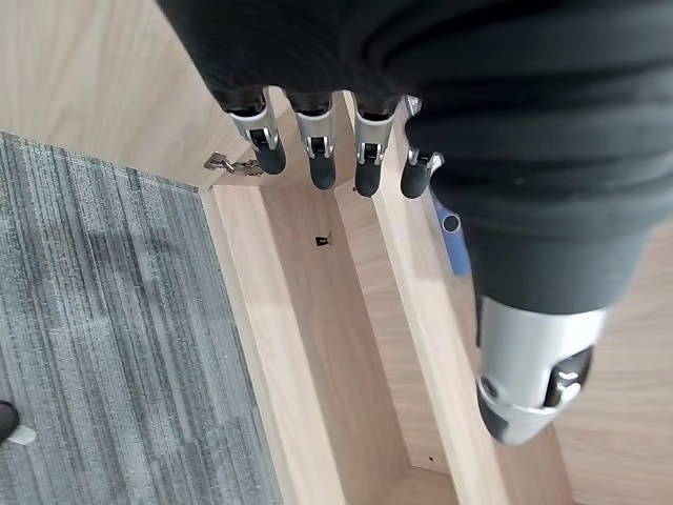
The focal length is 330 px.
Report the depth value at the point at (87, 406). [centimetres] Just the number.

49.9

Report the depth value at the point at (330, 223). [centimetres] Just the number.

82.9

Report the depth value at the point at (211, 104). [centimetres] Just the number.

44.0

